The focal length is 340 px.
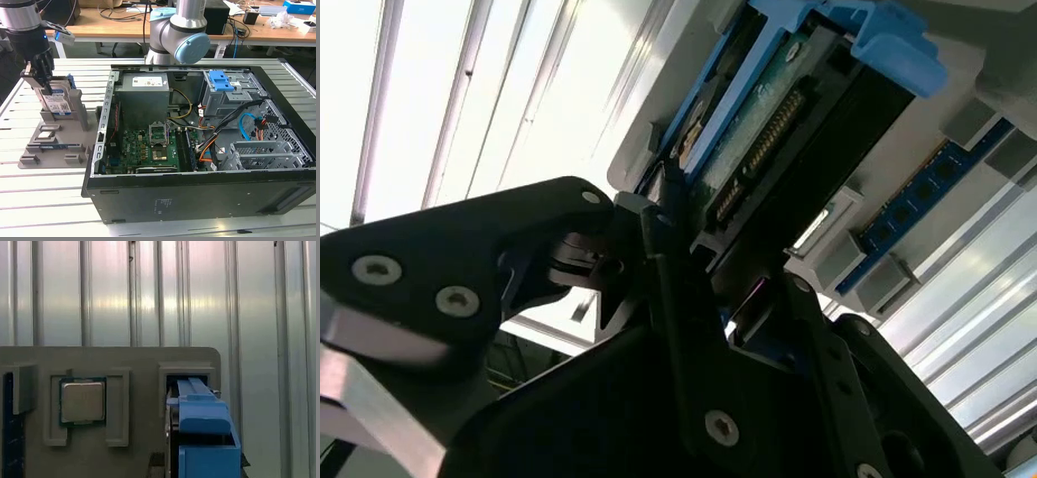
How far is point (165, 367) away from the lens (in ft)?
0.787

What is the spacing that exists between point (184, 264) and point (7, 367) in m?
0.158

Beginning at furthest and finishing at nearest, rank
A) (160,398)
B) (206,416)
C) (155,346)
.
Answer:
(155,346) > (160,398) > (206,416)

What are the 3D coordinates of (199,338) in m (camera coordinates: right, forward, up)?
(0.034, 0.271, 0.018)

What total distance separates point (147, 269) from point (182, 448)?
0.620 feet

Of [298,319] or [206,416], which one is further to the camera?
[298,319]

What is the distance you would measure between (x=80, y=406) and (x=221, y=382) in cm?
11.2

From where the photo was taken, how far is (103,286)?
27.3 centimetres

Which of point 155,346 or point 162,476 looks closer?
point 162,476

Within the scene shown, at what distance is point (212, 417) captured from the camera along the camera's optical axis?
11.8 cm

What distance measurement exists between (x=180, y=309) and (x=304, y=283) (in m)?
0.106

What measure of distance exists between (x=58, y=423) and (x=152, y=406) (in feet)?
0.239

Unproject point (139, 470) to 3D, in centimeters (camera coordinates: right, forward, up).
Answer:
(-1.4, 26.7, -8.6)

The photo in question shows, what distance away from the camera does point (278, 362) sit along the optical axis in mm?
272

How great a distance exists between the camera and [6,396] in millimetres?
249

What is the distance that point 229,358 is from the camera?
0.891ft

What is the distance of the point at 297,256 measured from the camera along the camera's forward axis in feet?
0.872

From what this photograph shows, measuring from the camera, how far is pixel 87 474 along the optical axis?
0.270m

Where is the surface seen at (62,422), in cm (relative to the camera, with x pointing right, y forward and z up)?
(-7.2, 26.0, -4.7)

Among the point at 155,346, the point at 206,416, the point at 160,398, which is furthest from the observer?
the point at 155,346

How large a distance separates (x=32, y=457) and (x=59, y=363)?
7.6cm

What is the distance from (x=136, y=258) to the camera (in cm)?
27.6

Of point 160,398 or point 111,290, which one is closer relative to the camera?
point 160,398
